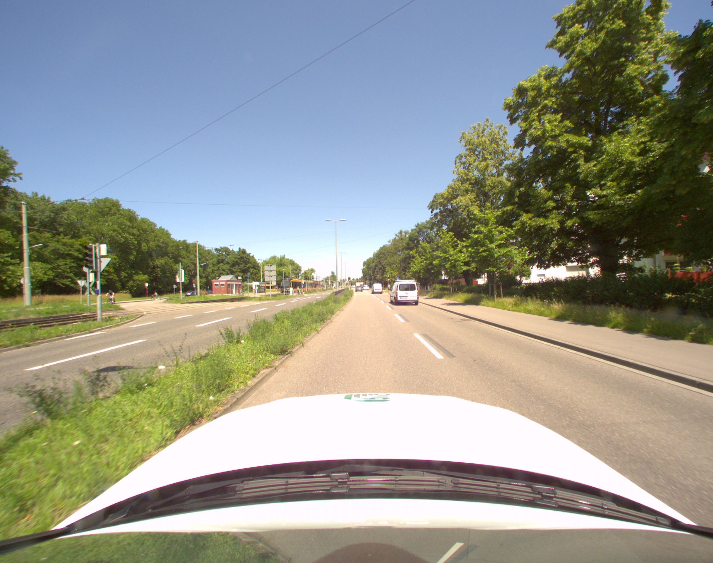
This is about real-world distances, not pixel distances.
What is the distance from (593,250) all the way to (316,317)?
1844cm

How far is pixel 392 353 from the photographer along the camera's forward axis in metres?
6.48

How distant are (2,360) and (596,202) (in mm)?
22153

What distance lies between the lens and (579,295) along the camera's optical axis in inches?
586

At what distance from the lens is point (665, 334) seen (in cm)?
671

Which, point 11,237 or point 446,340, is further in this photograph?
point 11,237

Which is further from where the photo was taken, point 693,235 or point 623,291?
point 623,291

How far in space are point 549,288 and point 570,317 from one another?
28.0ft

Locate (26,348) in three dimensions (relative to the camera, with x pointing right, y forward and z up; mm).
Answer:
(-10060, 8947, -2018)

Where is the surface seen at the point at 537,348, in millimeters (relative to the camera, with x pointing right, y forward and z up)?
(4289, 6614, -1565)

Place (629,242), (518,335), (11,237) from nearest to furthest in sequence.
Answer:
(518,335) → (629,242) → (11,237)

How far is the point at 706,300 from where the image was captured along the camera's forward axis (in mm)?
9052

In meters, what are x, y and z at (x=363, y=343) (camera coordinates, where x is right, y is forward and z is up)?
(0.19, 7.37, -1.59)

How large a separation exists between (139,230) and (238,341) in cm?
7857

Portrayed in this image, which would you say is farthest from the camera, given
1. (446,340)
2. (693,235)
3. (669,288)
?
(669,288)

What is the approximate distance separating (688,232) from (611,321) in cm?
464

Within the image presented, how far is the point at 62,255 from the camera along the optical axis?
52641mm

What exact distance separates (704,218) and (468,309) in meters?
8.95

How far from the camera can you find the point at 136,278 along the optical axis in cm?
6545

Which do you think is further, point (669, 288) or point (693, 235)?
point (669, 288)

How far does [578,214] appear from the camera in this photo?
15847 mm

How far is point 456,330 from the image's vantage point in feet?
31.0

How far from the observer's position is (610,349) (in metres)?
5.78
